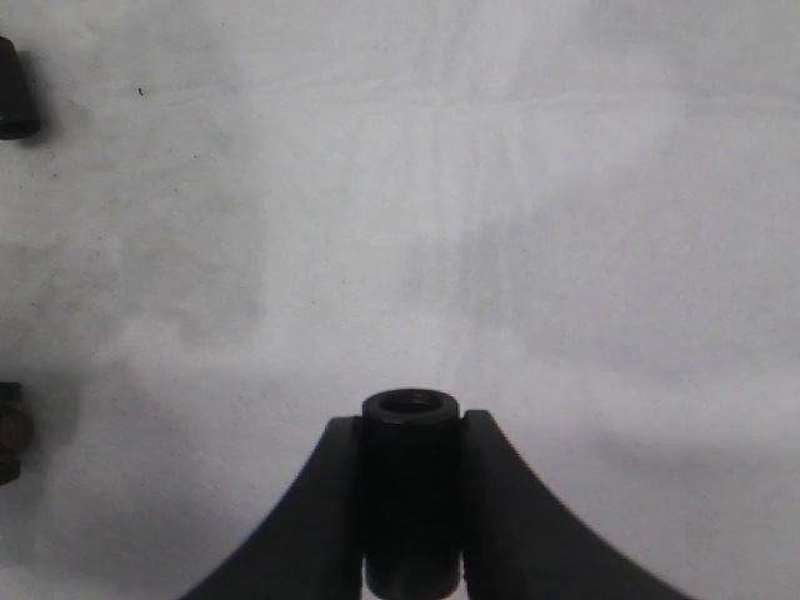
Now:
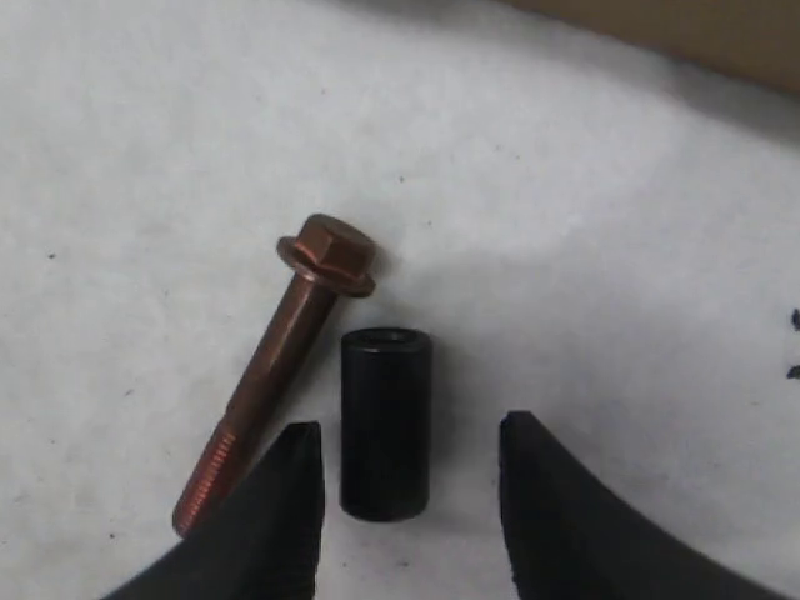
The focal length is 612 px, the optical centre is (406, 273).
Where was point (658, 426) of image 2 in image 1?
[157, 26]
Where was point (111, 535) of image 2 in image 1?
out of view
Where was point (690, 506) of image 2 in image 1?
[193, 62]
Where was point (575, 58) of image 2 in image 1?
out of view
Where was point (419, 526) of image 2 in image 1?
[59, 142]
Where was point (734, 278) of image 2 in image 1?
out of view
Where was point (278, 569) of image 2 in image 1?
on the gripper
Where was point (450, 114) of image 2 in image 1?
out of view
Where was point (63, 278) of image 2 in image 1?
out of view
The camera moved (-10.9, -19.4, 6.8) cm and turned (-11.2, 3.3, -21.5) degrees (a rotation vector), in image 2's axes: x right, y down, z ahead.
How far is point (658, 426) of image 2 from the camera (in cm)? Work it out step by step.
Same point in image 1: (157, 26)
Lens distortion: small
Corrected for the turn = (157, 26) rotated by (11.2, -3.3, 21.5) degrees = (231, -229)
Disparity in y = -229 − 426 = -655 px
Pixels from centre = -229 − 273 = -502 px
Depth = (focal length × move down − pixels from centre × move ahead) ÷ disparity = (612 × (-19.4) − (-502) × 6.8) ÷ (-655) = (-11872.8 − (-3413.6)) ÷ (-655) = -8459.2 ÷ (-655) = 12.9 cm
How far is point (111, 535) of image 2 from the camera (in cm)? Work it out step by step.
Same point in image 1: out of view, so can't triangulate
Estimated depth ≈ 14.3 cm
